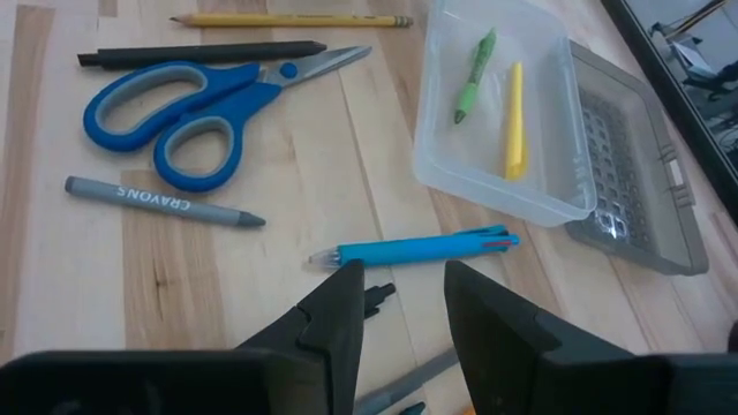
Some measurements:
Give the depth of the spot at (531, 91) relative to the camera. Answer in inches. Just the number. 13.2
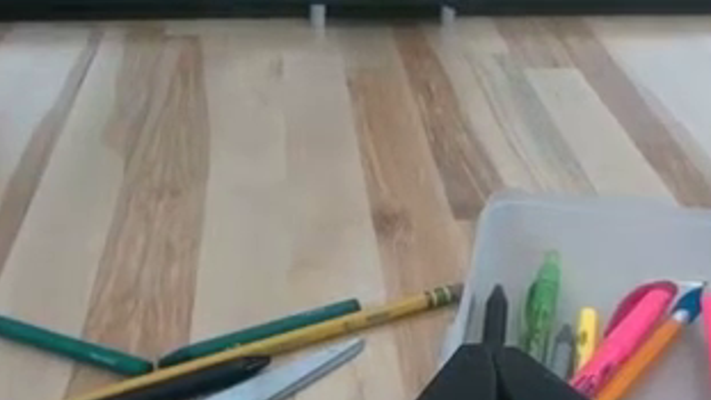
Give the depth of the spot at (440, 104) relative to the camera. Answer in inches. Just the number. 20.0
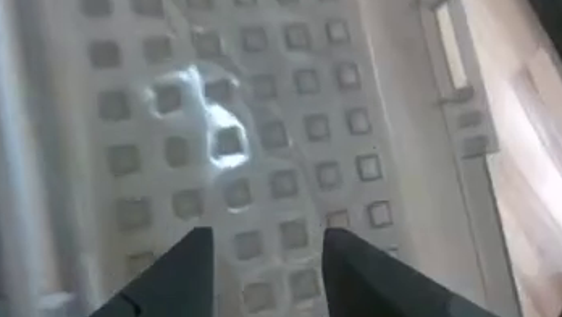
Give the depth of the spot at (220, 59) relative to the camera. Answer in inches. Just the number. 7.3
